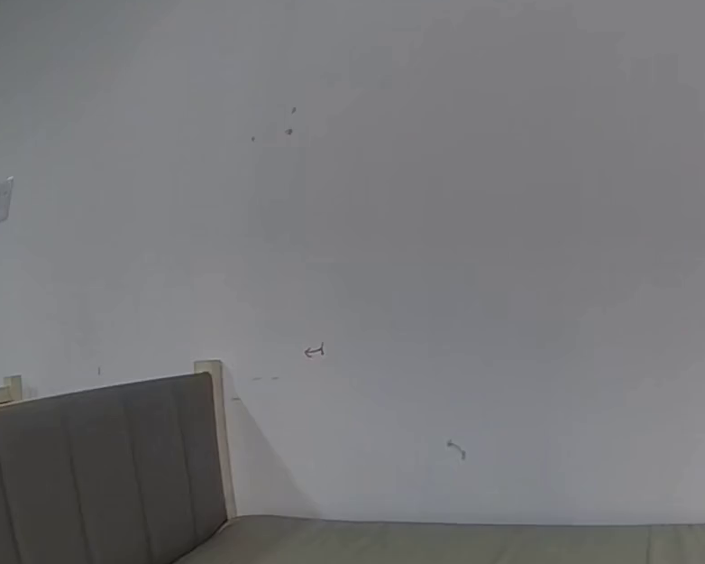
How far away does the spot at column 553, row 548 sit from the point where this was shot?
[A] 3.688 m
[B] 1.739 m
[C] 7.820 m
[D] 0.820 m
[D] 0.820 m
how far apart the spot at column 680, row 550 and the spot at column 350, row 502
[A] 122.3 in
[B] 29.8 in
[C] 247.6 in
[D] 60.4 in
[B] 29.8 in
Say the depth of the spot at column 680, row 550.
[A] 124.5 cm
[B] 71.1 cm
[B] 71.1 cm
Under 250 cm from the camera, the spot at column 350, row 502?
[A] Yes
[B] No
[A] Yes
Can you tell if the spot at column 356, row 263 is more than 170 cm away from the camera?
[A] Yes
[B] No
[B] No
